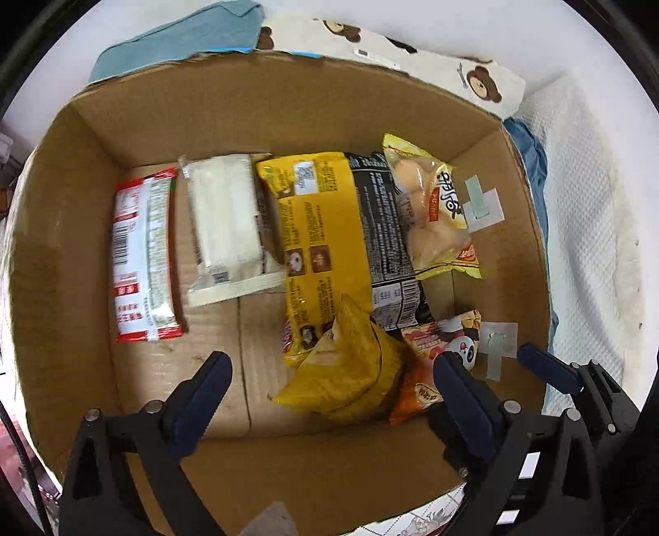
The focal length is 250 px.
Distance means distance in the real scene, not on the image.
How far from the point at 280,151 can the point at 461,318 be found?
18.5 cm

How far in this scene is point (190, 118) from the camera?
11.9 centimetres

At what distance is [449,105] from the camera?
12.8cm

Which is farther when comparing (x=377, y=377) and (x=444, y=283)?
(x=444, y=283)

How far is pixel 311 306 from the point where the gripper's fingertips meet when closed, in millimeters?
31

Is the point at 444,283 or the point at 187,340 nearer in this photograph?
the point at 187,340

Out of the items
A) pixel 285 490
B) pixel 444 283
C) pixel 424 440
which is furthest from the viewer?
pixel 444 283

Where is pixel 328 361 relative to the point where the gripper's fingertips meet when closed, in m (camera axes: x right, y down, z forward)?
(-0.001, 0.014, 0.014)

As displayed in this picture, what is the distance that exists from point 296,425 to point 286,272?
0.111m

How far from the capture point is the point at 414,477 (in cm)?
10.1

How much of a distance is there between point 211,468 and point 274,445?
49mm

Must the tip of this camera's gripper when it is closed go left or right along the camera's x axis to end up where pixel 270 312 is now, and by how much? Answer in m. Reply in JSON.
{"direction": "left", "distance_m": 0.041}

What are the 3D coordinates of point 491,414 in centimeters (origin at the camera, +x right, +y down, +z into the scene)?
(5.2, 4.3, 6.1)

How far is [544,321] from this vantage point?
0.130 metres

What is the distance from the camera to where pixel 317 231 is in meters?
0.152

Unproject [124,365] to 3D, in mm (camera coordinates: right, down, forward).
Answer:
(-153, 64, 133)

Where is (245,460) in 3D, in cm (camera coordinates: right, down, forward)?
(-5.5, 11.6, 12.5)

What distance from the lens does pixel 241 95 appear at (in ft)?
0.366

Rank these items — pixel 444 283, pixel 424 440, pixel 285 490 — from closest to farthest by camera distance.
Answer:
pixel 285 490 → pixel 424 440 → pixel 444 283

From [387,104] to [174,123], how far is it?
0.140m

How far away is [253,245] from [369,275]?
0.242ft

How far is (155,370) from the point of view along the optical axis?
14.1 cm

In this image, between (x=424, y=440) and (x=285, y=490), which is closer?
(x=285, y=490)

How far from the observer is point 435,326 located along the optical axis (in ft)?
0.528

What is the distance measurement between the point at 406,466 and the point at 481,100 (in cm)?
94.5

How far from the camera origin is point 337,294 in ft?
0.501

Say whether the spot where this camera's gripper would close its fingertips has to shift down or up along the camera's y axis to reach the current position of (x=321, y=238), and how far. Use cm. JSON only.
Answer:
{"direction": "up", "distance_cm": 6.0}
